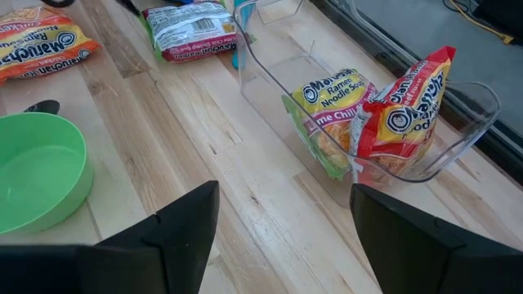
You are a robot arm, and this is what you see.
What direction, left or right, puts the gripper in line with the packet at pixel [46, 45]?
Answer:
left
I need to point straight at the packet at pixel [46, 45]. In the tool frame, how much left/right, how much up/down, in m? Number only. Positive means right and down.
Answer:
[-0.283, -0.062]
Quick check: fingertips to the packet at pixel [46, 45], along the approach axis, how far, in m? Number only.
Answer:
0.260
